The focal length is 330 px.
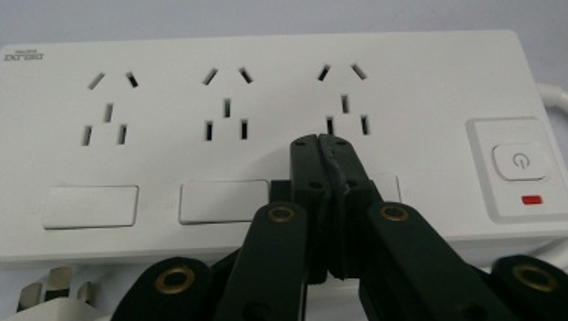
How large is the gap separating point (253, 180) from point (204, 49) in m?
0.058

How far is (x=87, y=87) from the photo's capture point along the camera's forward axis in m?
0.125

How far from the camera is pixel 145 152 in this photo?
0.114 metres

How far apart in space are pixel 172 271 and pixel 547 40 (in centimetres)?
19.6

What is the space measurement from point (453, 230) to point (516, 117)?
51 millimetres

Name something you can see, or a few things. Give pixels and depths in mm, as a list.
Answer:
- power button (518, 162): 107 mm
- white plug (44, 314): 91 mm
- small shutter panels (90, 206): 107 mm

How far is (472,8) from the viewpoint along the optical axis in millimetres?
165

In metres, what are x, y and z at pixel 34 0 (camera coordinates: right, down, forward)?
(-0.125, -0.080, 0.168)

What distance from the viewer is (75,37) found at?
16.0cm

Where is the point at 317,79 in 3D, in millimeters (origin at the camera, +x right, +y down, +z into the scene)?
(13, -30, 124)

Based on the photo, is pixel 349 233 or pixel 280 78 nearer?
pixel 349 233

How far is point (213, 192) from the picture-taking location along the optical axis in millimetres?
108

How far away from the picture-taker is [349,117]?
117 millimetres

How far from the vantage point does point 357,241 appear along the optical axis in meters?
0.073

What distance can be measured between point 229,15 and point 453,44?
4.09 inches

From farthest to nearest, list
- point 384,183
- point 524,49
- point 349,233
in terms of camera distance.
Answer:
1. point 524,49
2. point 384,183
3. point 349,233

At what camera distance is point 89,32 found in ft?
0.527

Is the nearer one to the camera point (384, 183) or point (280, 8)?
point (384, 183)
